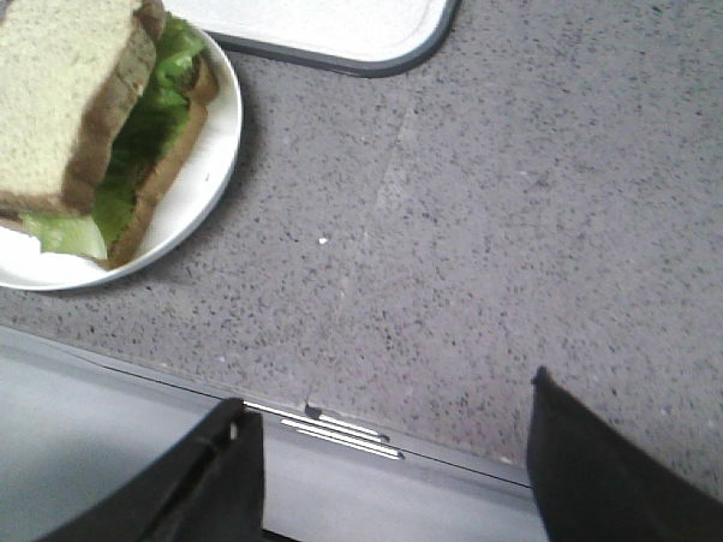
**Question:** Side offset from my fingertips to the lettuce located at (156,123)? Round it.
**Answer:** left by 12 cm

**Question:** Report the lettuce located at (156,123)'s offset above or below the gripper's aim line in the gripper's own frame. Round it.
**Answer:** up by 4 cm

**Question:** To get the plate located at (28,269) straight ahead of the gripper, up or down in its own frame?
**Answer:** down

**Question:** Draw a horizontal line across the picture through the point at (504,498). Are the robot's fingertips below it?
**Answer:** no

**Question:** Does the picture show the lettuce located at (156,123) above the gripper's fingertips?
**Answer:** yes

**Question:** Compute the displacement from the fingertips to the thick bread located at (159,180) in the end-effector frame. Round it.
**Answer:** left by 12 cm, up by 1 cm, forward by 22 cm

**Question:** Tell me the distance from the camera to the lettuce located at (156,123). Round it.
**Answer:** 32 cm

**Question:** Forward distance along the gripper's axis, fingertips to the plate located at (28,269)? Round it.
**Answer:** 20 cm

